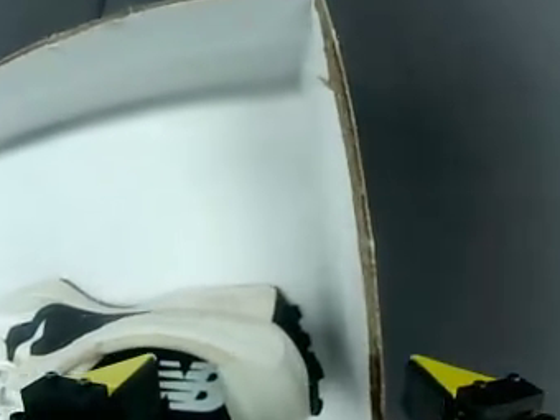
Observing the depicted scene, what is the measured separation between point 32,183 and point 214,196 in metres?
0.156

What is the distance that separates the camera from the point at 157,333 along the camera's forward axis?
134 mm

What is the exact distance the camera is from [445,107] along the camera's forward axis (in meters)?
0.233

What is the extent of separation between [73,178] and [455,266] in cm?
28.5

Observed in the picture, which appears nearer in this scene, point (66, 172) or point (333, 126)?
point (333, 126)

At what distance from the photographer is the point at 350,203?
0.421ft

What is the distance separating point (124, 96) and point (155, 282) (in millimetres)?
129

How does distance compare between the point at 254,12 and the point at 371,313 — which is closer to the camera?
the point at 371,313

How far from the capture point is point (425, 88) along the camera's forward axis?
23.5cm

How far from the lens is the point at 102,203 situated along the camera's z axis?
22.4 centimetres

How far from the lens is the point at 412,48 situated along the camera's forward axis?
238mm

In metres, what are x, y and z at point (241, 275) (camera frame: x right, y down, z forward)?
(-0.025, 0.042, 0.217)

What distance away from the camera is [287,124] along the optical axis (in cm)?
23.0

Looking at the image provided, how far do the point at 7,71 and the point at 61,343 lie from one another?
0.485 ft

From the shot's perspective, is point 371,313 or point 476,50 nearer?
point 371,313

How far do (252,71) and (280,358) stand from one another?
169 millimetres

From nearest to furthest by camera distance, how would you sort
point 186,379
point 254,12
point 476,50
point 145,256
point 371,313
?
point 371,313, point 254,12, point 186,379, point 145,256, point 476,50

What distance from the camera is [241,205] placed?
0.733 ft

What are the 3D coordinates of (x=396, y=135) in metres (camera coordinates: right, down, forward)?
(0.081, -0.053, 0.230)

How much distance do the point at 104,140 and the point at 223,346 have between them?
0.180 m

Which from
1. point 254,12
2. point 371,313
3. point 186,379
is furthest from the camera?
point 186,379

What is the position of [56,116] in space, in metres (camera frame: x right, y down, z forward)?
(-0.167, -0.073, 0.216)

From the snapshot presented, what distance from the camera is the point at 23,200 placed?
225 mm
